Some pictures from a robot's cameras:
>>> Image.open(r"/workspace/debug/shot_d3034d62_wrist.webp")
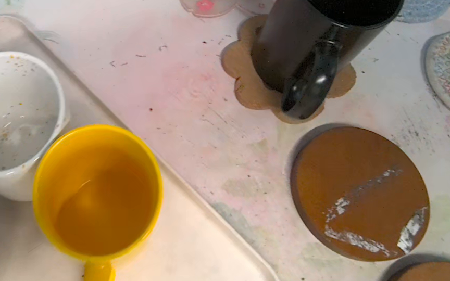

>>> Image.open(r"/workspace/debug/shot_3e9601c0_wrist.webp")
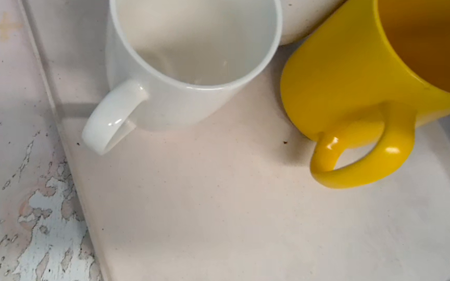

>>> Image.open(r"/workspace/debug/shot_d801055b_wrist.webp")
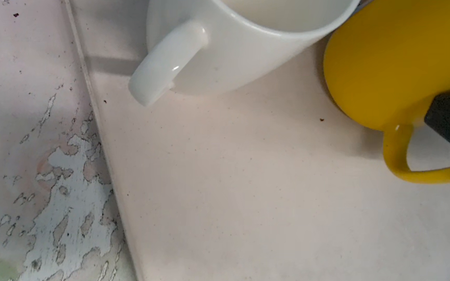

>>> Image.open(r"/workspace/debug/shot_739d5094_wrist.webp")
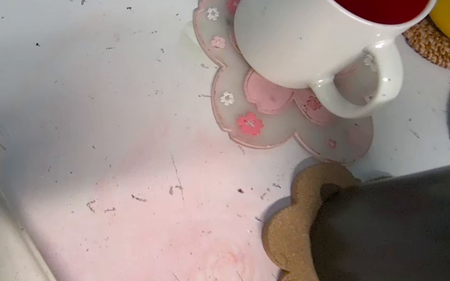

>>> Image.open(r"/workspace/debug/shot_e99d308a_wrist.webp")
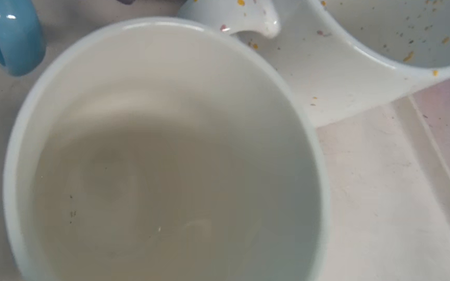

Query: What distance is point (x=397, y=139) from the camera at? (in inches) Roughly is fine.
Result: About 10 inches from the camera.
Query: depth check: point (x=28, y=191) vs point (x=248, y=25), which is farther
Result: point (x=248, y=25)
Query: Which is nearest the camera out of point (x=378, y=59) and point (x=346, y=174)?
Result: Closer: point (x=378, y=59)
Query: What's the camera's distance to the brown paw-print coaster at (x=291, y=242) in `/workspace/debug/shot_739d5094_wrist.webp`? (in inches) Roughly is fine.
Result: 10 inches.
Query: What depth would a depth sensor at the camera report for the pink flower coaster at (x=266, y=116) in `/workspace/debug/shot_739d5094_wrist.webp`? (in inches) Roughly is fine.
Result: 11 inches from the camera.
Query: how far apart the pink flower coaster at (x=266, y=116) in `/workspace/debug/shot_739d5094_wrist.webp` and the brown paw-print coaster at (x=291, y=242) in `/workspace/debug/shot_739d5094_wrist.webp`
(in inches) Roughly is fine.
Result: I get 3 inches.
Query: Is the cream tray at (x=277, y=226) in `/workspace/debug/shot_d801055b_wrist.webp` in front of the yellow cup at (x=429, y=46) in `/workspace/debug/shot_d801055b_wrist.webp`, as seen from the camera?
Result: Nope.
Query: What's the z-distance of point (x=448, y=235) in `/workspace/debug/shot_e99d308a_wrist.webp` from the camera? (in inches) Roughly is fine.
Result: 10 inches from the camera.
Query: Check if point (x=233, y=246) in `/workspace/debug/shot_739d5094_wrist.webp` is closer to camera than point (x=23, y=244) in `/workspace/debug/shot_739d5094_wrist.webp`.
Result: Nope.
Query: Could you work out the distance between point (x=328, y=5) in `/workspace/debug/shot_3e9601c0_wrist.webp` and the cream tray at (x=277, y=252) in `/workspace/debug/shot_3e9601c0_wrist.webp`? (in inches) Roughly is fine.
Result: 6 inches or so.
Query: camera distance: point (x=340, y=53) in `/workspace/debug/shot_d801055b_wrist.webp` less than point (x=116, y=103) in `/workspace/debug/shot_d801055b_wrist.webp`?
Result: Nope.
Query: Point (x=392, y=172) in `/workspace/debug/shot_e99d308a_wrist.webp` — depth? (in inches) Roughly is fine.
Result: Somewhere near 10 inches.
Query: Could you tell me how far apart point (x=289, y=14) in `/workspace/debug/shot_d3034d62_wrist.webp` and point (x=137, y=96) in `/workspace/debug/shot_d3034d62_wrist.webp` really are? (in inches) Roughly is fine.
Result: Estimated: 6 inches.
